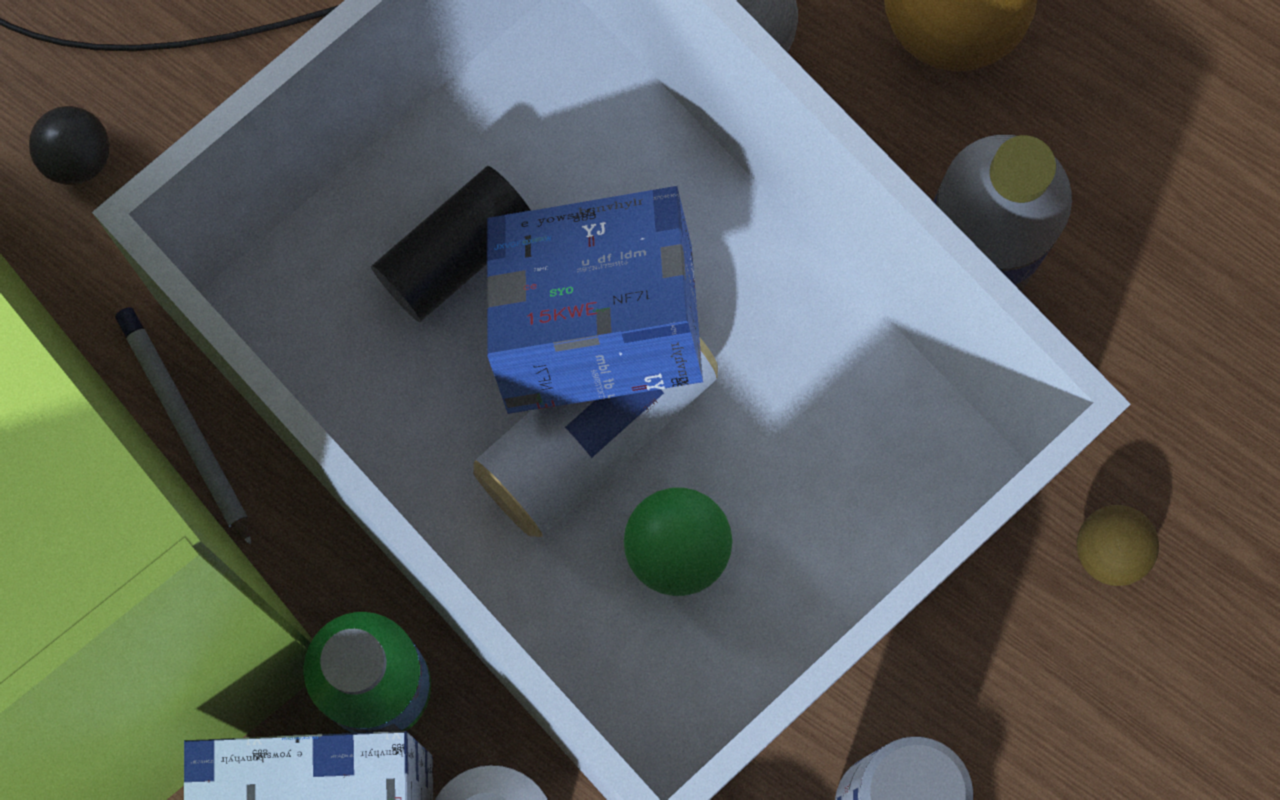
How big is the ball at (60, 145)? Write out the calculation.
Physical size ≈ 4.2 cm
Edge pixels: (29, 145), (109, 145)
Size in pixels = 109 − 29 = 80 px
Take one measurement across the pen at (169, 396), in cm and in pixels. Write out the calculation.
Physical size ≈ 14.6 cm
Edge pixels: (122, 310), (250, 543)
Size in pixels = √((250 − 122)² + (543 − 310)²) = 266 px
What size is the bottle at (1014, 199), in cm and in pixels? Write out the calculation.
Physical size ≈ 6.4 cm
Edge pixels: (965, 148), (1055, 241)
Size in pixels = √((1055 − 965)² + (241 − 148)²) = 129 px
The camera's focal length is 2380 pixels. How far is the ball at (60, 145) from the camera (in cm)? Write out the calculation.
Depth = focal length × physical size / size in pixels = 2380 × 4.2 / 80 = 125.0 cm
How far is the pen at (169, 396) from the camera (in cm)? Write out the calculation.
Depth = focal length × physical size / size in pixels = 2380 × 14.6 / 266 = 130.6 cm
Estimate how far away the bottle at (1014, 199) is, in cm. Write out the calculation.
Depth = focal length × physical size / size in pixels = 2380 × 6.4 / 129 = 118.1 cm
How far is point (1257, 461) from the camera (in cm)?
128.8
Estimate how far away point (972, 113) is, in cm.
132.7
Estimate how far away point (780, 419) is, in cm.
128.5
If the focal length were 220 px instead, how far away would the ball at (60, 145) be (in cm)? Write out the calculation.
Depth = focal length × physical size / size in pixels = 220 × 4.2 / 80 = 11.6 cm
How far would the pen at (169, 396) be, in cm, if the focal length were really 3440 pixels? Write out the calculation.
Depth = focal length × physical size / size in pixels = 3440 × 14.6 / 266 = 188.8 cm
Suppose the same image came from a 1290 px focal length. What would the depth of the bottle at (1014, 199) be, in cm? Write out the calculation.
Depth = focal length × physical size / size in pixels = 1290 × 6.4 / 129 = 64.0 cm
